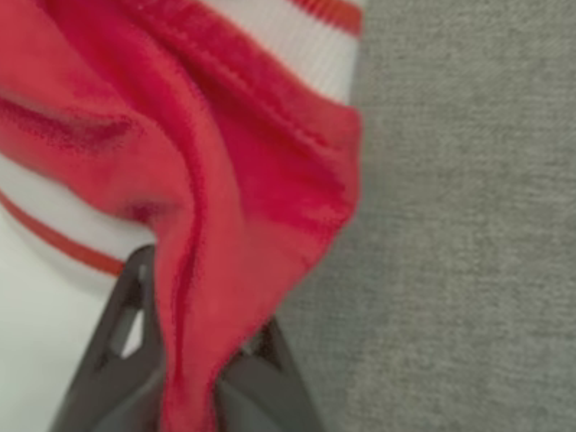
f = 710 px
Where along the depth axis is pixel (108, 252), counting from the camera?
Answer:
About 11.0 cm.
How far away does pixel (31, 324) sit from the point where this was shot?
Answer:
About 11.8 cm.
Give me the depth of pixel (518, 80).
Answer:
About 14.6 cm.
